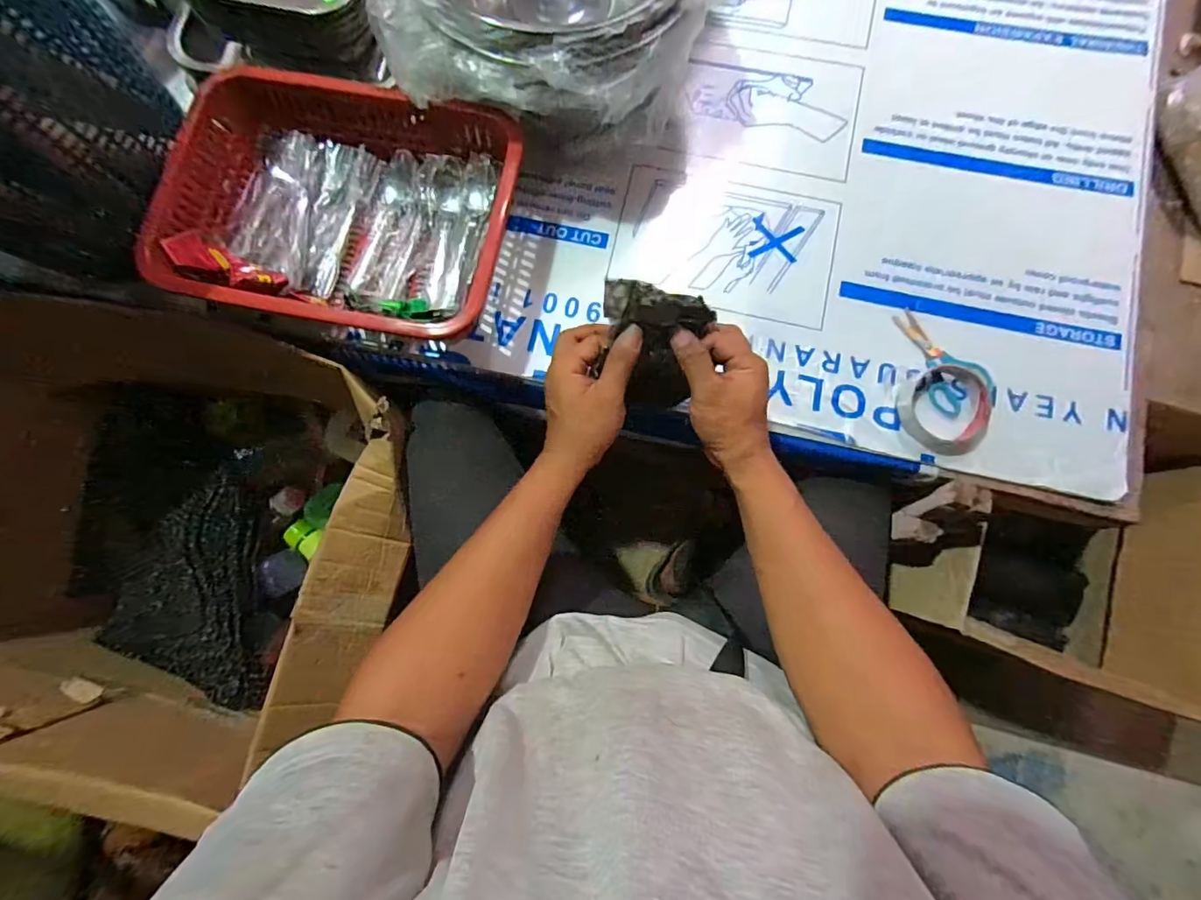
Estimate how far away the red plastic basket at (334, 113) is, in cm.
54.6
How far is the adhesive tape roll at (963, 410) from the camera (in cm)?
54.1
